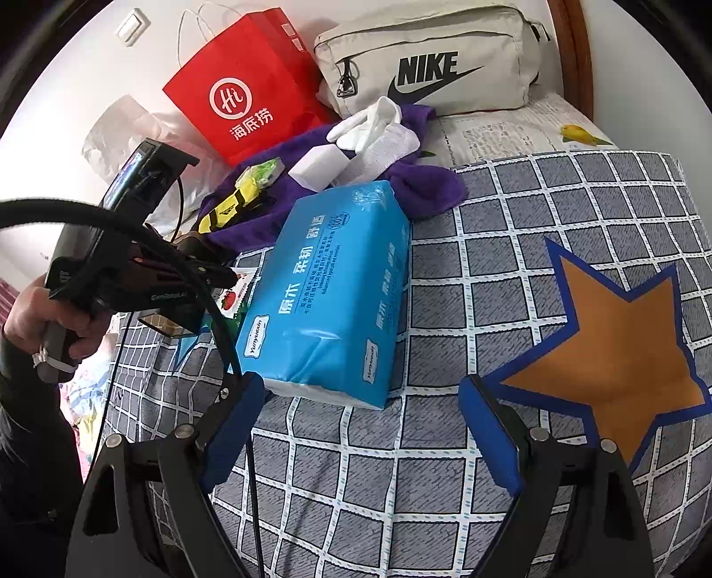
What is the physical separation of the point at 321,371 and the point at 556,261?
17.4cm

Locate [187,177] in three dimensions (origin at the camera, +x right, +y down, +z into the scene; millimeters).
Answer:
(-344, -247, 420)

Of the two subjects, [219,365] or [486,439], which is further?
[219,365]

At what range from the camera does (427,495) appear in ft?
0.400

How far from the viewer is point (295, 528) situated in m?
0.137

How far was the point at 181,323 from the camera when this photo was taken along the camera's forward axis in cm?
26.2

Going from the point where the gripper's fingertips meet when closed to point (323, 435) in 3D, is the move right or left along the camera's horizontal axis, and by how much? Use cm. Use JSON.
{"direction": "left", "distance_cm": 2.7}

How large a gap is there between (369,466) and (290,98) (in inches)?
18.45

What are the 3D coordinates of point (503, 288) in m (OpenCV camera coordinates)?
(0.096, -0.009, 0.168)

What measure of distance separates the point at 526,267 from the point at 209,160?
575 mm

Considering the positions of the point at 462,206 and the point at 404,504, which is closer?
the point at 404,504

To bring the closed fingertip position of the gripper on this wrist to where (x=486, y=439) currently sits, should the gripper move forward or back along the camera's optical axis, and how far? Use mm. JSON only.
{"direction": "back", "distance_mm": 49}

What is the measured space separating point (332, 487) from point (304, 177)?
285 mm

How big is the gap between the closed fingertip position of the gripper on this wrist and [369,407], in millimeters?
38

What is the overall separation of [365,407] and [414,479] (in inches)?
2.21

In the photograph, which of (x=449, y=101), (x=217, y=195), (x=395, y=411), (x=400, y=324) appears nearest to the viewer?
(x=395, y=411)

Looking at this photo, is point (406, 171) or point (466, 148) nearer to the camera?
point (406, 171)

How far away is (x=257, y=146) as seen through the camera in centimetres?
41.2

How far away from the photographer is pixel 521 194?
0.632 ft

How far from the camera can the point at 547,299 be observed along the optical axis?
15.1cm

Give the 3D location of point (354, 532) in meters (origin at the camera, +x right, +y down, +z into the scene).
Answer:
(-0.004, 0.139, 0.122)

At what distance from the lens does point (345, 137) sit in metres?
0.299

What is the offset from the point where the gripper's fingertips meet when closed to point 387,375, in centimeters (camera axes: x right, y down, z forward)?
(1.5, 0.8, 3.3)

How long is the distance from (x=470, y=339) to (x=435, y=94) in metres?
0.329

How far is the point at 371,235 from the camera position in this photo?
0.536 feet

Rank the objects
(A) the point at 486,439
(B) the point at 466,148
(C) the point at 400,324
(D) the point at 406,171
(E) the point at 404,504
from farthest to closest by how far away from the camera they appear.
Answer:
(B) the point at 466,148
(D) the point at 406,171
(C) the point at 400,324
(E) the point at 404,504
(A) the point at 486,439

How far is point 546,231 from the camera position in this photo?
17.3 cm
